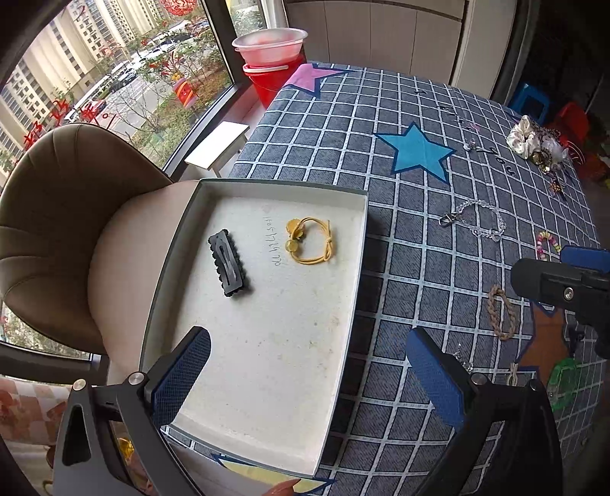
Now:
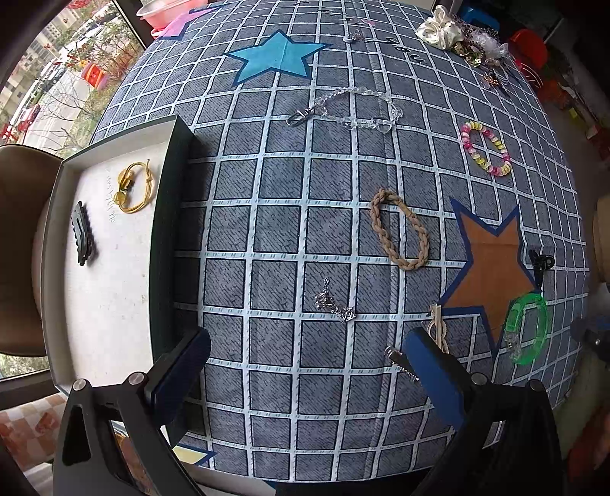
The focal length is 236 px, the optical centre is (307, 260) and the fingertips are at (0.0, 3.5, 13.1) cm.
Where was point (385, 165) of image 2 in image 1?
[496, 266]
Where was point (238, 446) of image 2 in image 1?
[362, 473]
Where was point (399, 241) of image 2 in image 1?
[500, 320]
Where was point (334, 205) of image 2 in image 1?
[468, 293]
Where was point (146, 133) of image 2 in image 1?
[327, 194]
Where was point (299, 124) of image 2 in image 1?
[447, 226]
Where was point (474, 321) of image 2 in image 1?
[532, 376]
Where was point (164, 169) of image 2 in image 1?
[365, 241]
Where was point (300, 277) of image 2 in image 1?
[445, 341]
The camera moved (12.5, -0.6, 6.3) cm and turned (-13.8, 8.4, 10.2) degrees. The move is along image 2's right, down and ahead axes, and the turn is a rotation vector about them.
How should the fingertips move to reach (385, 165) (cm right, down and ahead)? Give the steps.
Same point in image 1: (496, 266)
Lens distortion: too large to triangulate
Depth by eye ≈ 18.2 cm
Right of the camera ≈ 6.6 cm
Down from the camera ≈ -8.2 cm
From the fingertips = (right, down, depth) − fingertips = (6.6, -8.2, 18.2) − (0.0, 3.5, 13.1) = (6.6, -11.7, 5.1) cm
Would the fingertips close on that exact spot? no
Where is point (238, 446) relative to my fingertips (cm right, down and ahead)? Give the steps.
Same point in image 1: (362, 473)
Lens distortion: too large to triangulate
Depth by eye ≈ 15.8 cm
Right of the camera ≈ -6.3 cm
Down from the camera ≈ 16.9 cm
From the fingertips = (right, down, depth) − fingertips = (-6.3, 16.9, 15.8) − (0.0, 3.5, 13.1) = (-6.3, 13.4, 2.7) cm
Would the fingertips close on that exact spot? no
